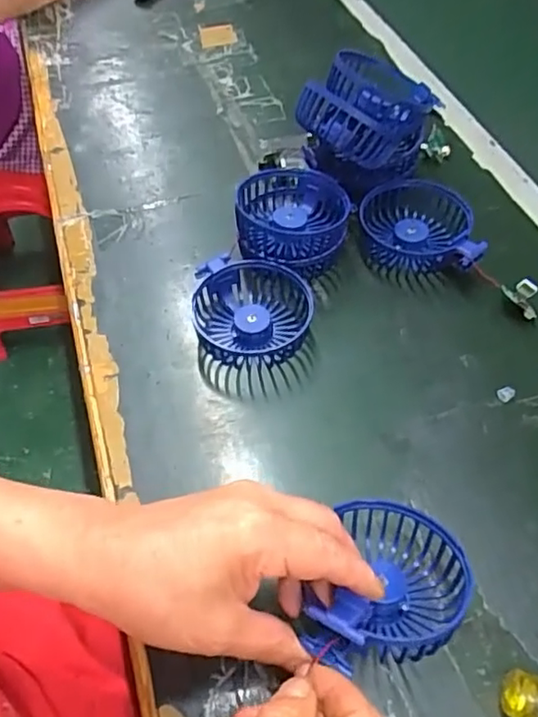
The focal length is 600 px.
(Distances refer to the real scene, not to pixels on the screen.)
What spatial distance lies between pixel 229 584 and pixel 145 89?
1.861ft

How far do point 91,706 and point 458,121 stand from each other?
24.62 inches

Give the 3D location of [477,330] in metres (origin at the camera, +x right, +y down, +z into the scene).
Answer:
(0.158, -0.021, 0.465)

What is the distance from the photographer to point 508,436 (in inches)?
16.23

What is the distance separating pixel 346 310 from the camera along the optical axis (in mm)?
477

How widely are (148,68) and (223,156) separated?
0.180 meters

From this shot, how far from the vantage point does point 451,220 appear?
0.510 m

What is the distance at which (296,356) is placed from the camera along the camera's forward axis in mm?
447

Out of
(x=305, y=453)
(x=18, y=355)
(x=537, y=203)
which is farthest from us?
(x=18, y=355)

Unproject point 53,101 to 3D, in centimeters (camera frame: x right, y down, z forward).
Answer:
(-23.1, -27.5, 63.9)

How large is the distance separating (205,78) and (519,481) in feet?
1.734

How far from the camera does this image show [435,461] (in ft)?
1.312

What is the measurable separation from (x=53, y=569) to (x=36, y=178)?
0.883 meters

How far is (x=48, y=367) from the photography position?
4.148ft

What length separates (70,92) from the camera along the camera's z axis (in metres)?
0.650

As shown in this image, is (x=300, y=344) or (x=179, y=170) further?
(x=179, y=170)

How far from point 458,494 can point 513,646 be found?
90mm

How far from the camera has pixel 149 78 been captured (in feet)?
2.192

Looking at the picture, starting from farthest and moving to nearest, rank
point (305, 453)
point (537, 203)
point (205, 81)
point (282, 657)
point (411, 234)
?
1. point (205, 81)
2. point (537, 203)
3. point (411, 234)
4. point (305, 453)
5. point (282, 657)

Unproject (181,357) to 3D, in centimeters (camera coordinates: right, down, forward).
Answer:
(-6.6, -0.1, 45.0)

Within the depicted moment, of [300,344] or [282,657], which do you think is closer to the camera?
[282,657]

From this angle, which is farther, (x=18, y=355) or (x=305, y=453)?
(x=18, y=355)

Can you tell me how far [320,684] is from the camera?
0.272 m
